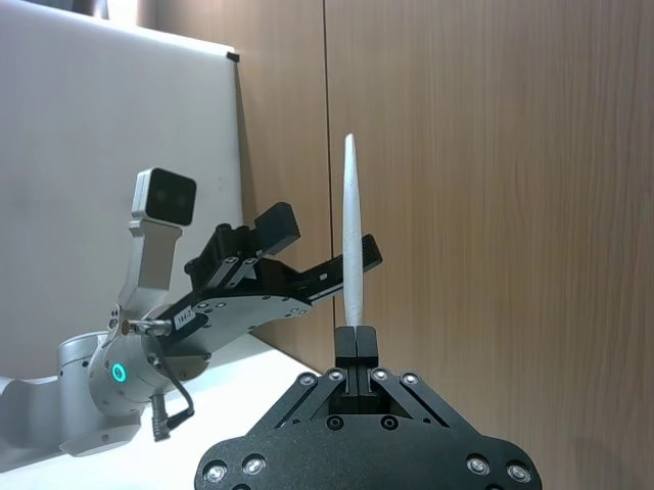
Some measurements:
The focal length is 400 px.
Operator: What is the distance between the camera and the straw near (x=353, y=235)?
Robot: 17.4 cm.
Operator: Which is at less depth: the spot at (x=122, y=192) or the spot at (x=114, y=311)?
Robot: The spot at (x=114, y=311).
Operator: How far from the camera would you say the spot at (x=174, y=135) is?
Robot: 84.8 cm.
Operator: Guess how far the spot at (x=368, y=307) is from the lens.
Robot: 63.7 cm.
